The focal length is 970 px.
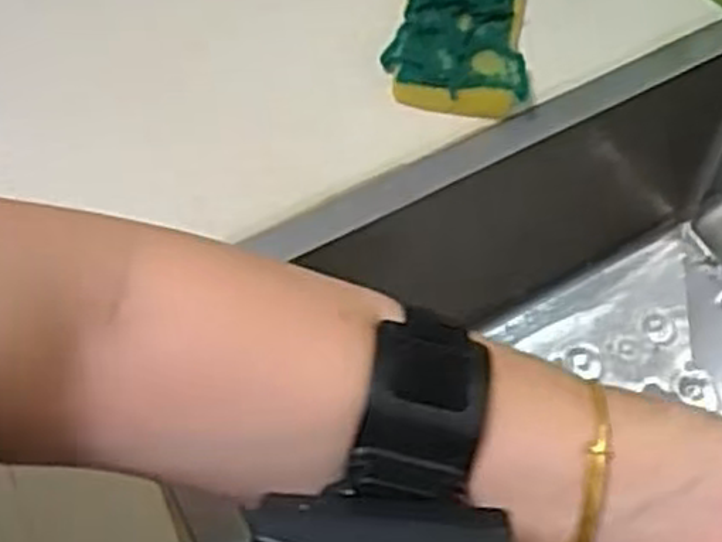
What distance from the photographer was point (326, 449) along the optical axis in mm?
292

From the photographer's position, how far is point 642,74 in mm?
542

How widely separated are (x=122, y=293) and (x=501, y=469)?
0.399 ft

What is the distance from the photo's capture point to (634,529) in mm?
300

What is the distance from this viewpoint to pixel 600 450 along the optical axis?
0.296 meters

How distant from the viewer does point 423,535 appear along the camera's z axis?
10.57 inches

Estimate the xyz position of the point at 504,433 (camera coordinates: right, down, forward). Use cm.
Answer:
(4.3, 4.7, 29.2)

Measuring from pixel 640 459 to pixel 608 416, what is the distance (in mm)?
16

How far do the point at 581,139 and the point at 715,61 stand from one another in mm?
112

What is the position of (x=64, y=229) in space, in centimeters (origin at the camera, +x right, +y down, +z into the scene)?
(-8.6, -1.3, 28.3)

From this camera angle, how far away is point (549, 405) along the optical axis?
11.77 inches

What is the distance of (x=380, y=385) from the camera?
29.0cm

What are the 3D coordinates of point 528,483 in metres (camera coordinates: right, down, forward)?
(0.050, 0.061, 0.294)

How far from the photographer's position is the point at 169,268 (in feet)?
0.949

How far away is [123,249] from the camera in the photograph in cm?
28.7
